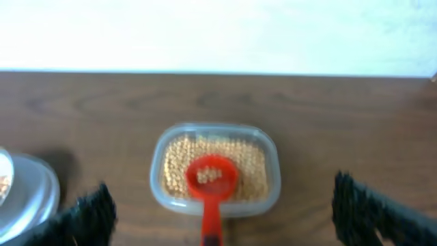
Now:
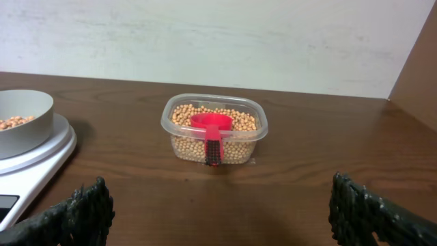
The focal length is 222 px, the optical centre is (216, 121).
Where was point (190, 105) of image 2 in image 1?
[186, 139]
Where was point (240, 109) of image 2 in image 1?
[246, 138]
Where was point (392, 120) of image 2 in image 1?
[433, 118]
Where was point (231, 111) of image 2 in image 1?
[235, 144]
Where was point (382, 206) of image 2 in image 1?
on the gripper
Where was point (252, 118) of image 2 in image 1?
[261, 156]
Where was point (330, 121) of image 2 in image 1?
[356, 127]
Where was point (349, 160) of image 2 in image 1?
hidden
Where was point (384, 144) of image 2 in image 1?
[419, 163]
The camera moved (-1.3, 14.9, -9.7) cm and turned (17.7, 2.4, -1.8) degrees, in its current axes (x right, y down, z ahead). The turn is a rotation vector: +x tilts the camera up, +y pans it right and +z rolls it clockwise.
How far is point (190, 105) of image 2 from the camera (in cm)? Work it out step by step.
Match in image 1: (186, 139)
Lens distortion: small
With the camera's turn undone = (186, 139) rotated by (-17.7, -2.4, 1.8) degrees = (172, 211)
Parallax in y = 211 - 105 = 106 px
Pixels from centre = 211 - 121 = 90 px
Depth = (focal length · move down - pixels from centre · move ahead) / parallax = (222 · 14.9 - 90 · (-9.7)) / 106 = (3307.8 - (-873)) / 106 = 4180.8 / 106 = 39.4 cm
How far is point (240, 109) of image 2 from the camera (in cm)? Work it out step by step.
Match in image 1: (246, 138)
Lens distortion: small
With the camera's turn undone = (246, 138) rotated by (-17.7, -2.4, 1.8) degrees = (237, 212)
Parallax in y = 212 - 109 = 103 px
Pixels from centre = 212 - 121 = 91 px
Depth = (focal length · move down - pixels from centre · move ahead) / parallax = (222 · 14.9 - 91 · (-9.7)) / 103 = (3307.8 - (-882.7)) / 103 = 4190.5 / 103 = 40.7 cm
